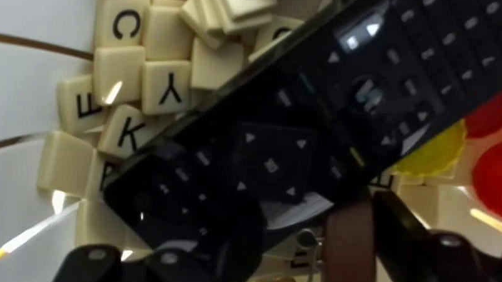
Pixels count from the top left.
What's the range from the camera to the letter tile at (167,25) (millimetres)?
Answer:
About 157 mm.
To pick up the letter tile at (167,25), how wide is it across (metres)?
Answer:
0.017 m wide.
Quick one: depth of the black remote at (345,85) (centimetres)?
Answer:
14.0 cm, roughly.
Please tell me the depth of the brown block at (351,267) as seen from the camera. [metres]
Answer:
Approximately 0.148 m.
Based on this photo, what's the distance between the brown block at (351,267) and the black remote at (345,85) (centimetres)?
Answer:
5.8 cm
